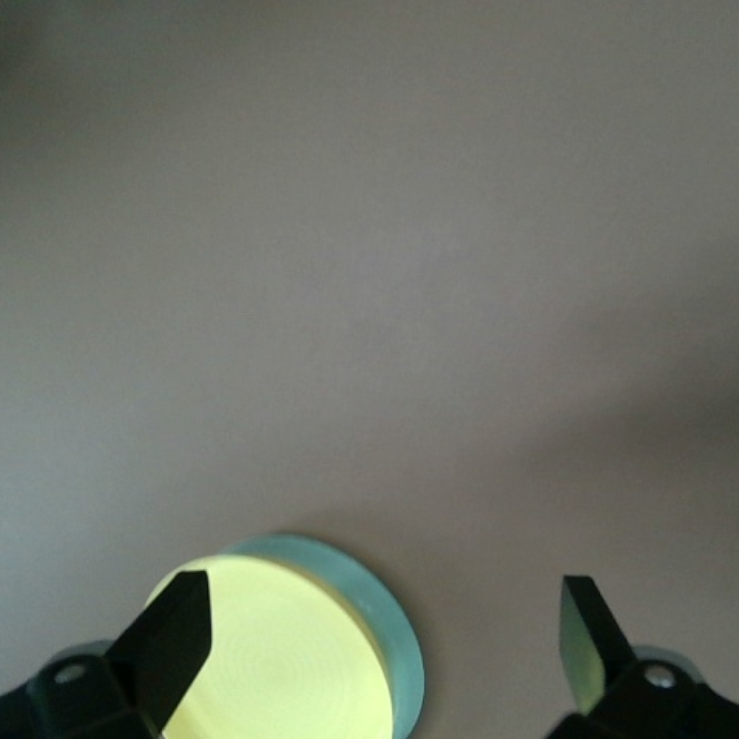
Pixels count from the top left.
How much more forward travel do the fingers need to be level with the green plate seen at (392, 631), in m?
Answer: I'd say 0.196 m.
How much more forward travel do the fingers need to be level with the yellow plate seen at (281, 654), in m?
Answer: I'd say 0.194 m.
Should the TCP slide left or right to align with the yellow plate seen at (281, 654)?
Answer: Pretty sure it's left.
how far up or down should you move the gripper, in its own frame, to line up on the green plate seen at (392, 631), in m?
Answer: In gripper coordinates, the vertical correction needed to align with the green plate seen at (392, 631) is 0.127 m down.
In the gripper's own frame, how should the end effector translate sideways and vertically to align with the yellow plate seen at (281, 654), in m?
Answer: You'd move 0.081 m to the left and 0.141 m down.
